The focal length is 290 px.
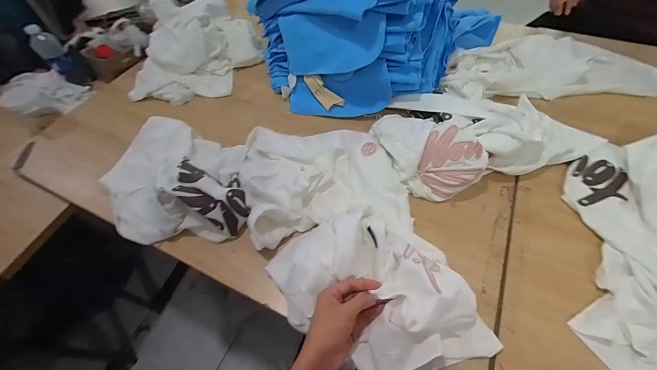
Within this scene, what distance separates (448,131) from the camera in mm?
620

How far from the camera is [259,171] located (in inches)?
25.94

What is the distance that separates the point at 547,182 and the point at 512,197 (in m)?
0.097

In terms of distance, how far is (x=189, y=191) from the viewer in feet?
1.855

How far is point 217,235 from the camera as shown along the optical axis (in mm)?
605

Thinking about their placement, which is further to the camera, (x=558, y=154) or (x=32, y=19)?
(x=32, y=19)

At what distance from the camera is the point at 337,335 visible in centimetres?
41.4

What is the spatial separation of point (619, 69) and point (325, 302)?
1.134 meters

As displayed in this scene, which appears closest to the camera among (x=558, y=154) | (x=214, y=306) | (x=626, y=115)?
(x=558, y=154)

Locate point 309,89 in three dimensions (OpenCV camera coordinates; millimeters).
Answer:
(-53, -265, 805)

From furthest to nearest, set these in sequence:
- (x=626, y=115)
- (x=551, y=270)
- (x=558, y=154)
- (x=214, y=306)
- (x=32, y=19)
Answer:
1. (x=214, y=306)
2. (x=32, y=19)
3. (x=626, y=115)
4. (x=558, y=154)
5. (x=551, y=270)

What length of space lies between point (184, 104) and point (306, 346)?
777mm

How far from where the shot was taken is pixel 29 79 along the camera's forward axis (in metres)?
0.941

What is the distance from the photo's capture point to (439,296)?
0.450m

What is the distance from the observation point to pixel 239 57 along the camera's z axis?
94.2cm

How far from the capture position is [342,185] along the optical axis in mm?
649

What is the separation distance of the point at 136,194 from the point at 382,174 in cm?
52.9

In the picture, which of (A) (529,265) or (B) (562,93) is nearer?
(A) (529,265)

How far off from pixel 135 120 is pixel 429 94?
837 mm

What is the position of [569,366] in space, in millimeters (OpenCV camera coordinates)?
(381, 287, 458)

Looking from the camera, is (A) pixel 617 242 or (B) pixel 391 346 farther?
(A) pixel 617 242

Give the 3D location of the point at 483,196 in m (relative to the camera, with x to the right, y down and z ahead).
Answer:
(0.348, 0.026, 0.649)

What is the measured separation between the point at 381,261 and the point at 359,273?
1.74 inches
